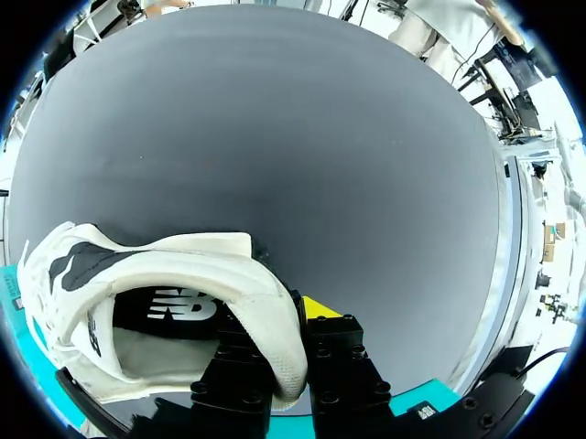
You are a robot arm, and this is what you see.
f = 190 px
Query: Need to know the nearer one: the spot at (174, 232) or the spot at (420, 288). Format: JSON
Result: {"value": "spot at (174, 232)"}
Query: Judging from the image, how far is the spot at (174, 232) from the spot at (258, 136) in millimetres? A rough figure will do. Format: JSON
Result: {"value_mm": 120}
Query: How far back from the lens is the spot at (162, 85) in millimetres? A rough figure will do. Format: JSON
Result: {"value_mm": 150}
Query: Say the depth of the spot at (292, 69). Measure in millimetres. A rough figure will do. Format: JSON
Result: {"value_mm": 176}
